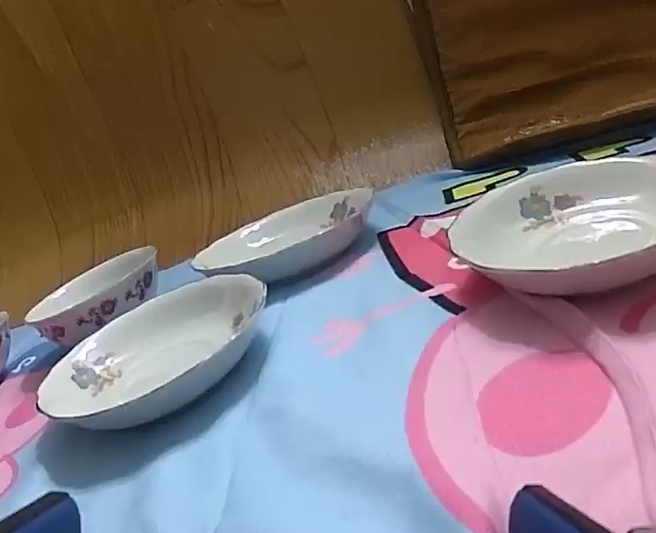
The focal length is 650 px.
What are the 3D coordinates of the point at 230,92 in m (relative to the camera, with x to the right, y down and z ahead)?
(-0.079, -0.145, 0.527)

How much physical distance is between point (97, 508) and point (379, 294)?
154 millimetres

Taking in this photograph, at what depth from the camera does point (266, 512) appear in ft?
0.603

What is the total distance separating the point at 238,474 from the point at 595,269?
136mm

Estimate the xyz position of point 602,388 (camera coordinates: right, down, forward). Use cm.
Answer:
(8.1, 3.4, 17.8)

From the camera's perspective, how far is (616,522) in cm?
13.4

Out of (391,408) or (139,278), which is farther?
(139,278)

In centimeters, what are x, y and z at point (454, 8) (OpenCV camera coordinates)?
(9.8, -20.1, 47.3)

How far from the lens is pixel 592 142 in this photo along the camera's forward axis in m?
0.402

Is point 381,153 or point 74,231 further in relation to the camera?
point 74,231

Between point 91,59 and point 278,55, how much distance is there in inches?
6.33

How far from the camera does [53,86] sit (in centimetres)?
52.8

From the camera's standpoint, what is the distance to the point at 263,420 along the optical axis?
0.234 metres

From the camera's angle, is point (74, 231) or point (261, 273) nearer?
point (261, 273)

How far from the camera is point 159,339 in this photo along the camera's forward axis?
0.330 metres

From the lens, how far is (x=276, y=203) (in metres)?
0.533

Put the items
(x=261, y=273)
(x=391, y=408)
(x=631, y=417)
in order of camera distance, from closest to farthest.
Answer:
1. (x=631, y=417)
2. (x=391, y=408)
3. (x=261, y=273)

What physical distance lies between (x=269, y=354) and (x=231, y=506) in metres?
0.096

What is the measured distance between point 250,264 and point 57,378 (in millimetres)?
115

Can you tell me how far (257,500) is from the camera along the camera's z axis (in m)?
0.191

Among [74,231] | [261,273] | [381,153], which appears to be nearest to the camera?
[261,273]

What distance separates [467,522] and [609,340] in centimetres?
8.1

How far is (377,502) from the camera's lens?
171 mm
